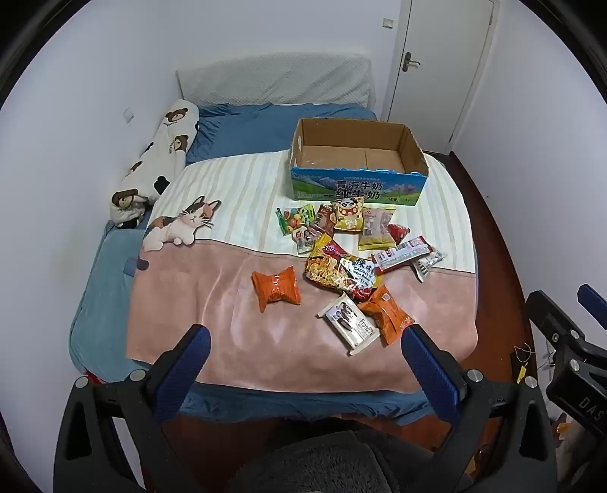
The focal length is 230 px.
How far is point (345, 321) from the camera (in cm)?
42.4
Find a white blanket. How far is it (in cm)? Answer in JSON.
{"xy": [251, 185], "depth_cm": 57.9}
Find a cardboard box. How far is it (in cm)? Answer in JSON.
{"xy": [340, 158], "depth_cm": 62.6}
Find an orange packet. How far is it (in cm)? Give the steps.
Location: (281, 286)
Opposite edges: (256, 292), (296, 283)
Span in pixels = √((296 - 256)² + (292 - 283)²) = 41 px
True span ≈ 8.3 cm
Depth = focal length × true span / span in pixels = 230 × 8.3 / 41 = 46.6 cm
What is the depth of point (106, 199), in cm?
75.2
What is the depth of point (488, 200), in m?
1.51
